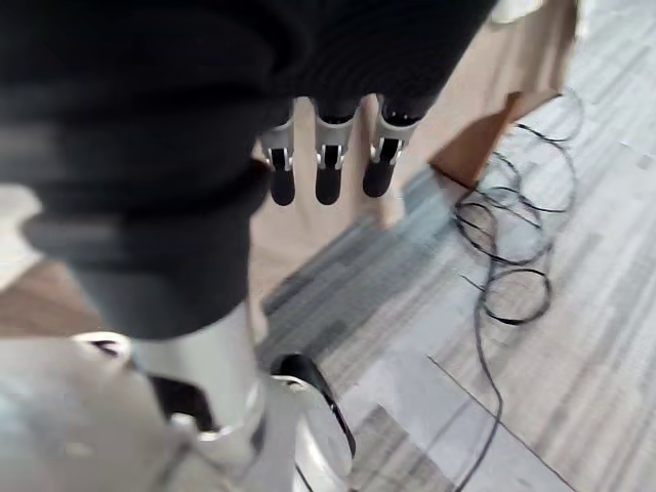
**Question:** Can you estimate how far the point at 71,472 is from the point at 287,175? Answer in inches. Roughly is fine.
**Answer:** Around 7 inches

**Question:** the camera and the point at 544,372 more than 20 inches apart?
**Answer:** Yep

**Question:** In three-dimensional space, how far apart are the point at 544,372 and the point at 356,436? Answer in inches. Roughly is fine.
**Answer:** Around 16 inches

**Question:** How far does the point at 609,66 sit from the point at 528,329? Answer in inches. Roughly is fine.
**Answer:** Around 48 inches

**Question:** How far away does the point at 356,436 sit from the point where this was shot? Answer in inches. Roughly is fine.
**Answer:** Around 23 inches

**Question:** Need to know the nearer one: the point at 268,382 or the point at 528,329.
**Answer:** The point at 268,382

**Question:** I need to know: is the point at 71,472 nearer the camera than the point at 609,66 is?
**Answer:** Yep

